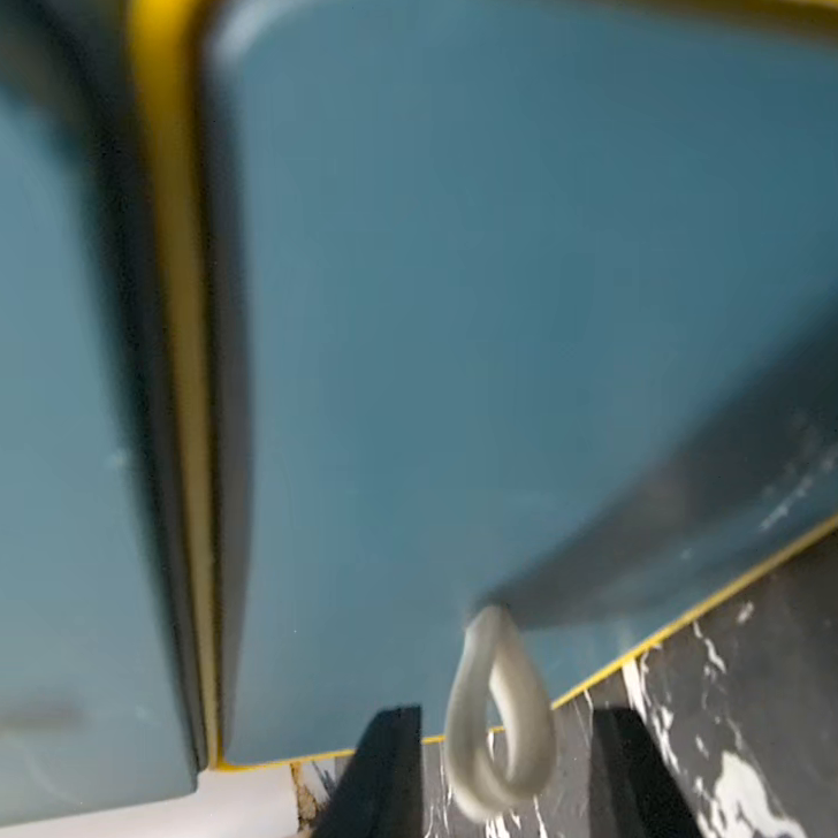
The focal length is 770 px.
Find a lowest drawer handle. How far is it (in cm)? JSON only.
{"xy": [497, 672], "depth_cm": 9.1}
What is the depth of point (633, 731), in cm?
8.6
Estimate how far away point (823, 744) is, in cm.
10.0
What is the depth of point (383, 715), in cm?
8.9
